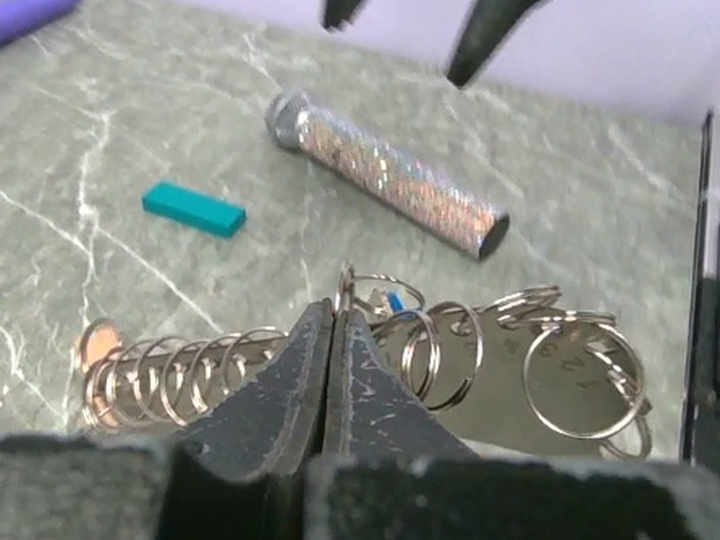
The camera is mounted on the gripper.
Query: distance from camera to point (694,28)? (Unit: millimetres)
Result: That's 655 mm.
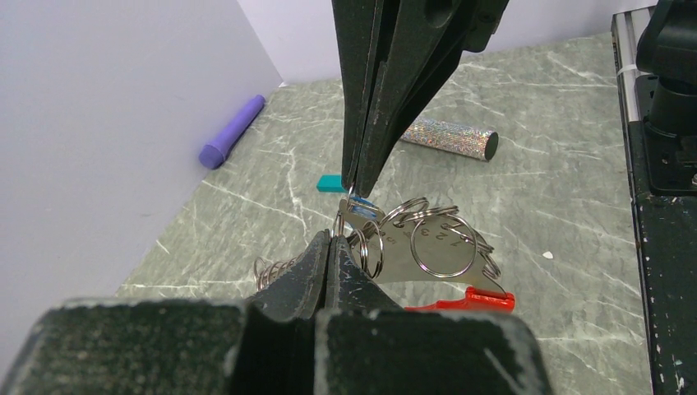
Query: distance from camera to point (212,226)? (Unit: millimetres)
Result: That's 615 mm.
